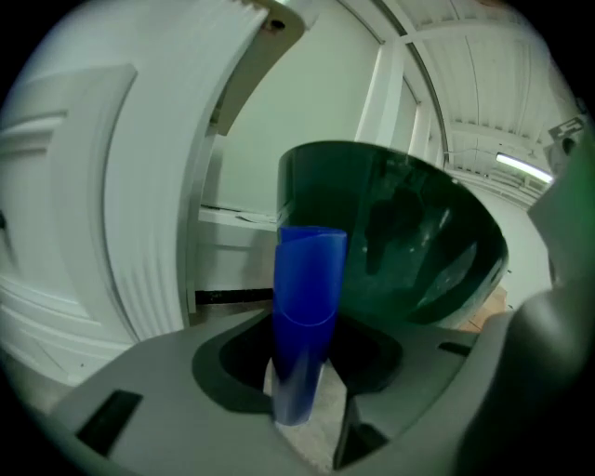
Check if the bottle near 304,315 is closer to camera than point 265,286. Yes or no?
Yes
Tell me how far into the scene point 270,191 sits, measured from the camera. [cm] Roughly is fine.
The depth is 74 cm.
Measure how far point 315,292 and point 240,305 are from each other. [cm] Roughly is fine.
Just about 75 cm.
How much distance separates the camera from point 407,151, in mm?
Estimated at 1376 mm.
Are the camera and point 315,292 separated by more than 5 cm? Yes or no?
Yes
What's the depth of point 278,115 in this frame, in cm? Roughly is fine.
Around 59 cm.
